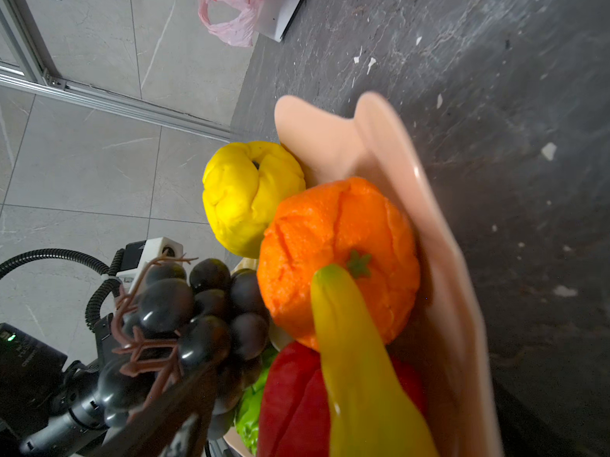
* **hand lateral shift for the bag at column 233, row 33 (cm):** 12.5 to the left
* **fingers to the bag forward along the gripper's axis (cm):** 33.3
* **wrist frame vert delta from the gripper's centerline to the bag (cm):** 14.3 up
